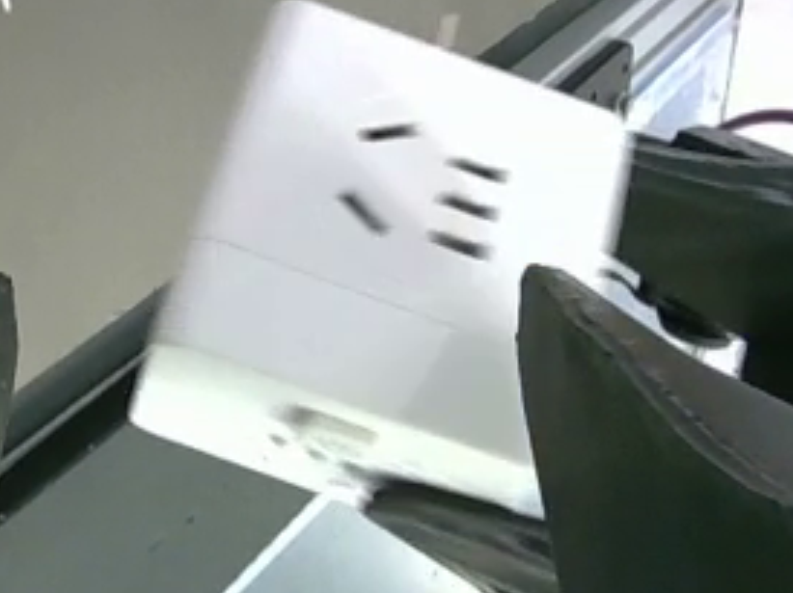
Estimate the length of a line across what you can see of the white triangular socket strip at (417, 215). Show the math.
True span ≈ 7.0 cm
Endpoints: (322, 490), (471, 61)
Span in pixels = √((471 − 322)² + (490 − 61)²) = 454 px
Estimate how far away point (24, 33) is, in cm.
29.7
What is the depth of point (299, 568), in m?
0.506
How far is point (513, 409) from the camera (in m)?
0.154
